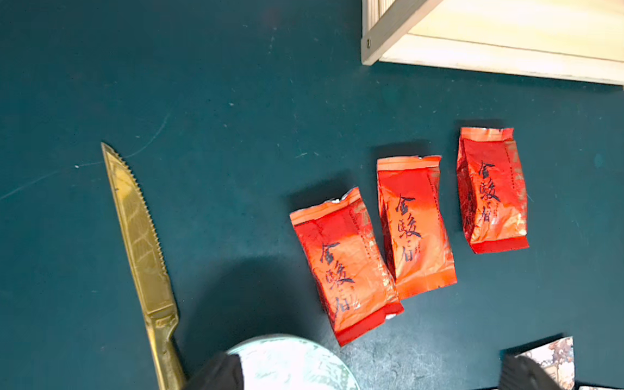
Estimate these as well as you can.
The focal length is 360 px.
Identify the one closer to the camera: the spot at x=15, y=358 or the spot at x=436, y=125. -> the spot at x=15, y=358
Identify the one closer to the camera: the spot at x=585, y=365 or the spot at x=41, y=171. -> the spot at x=41, y=171
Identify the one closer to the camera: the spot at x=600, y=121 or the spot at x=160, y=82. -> the spot at x=160, y=82
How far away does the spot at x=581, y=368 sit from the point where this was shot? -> about 33.3cm
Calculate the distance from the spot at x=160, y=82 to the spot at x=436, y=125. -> about 21.2cm
